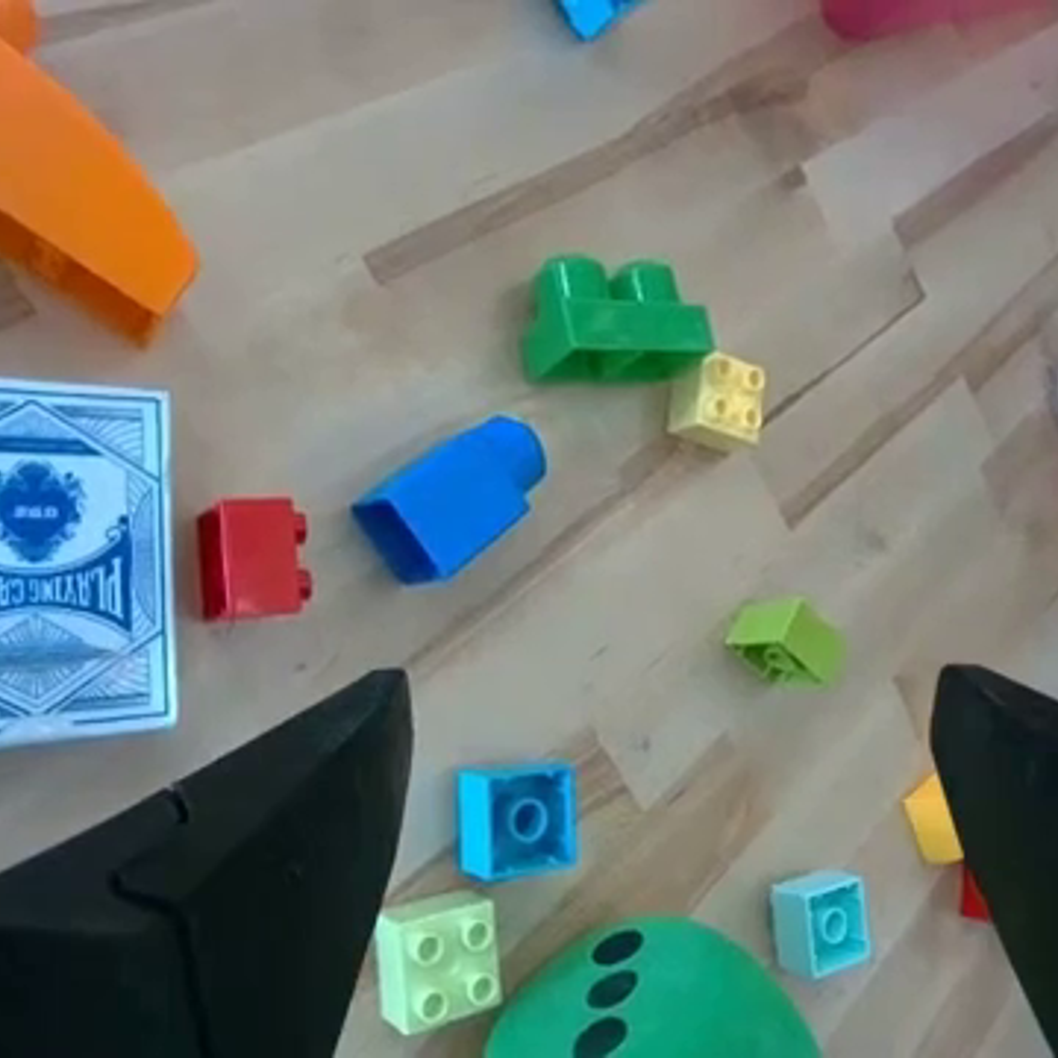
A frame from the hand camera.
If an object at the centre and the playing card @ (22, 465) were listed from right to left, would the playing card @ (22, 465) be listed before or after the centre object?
after
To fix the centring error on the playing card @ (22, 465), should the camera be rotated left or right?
left
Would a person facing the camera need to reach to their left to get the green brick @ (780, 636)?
yes
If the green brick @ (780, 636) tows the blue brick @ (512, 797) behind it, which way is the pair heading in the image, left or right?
right
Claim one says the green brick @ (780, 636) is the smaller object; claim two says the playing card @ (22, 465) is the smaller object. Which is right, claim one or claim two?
claim one
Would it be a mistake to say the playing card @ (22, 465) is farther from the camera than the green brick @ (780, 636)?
yes
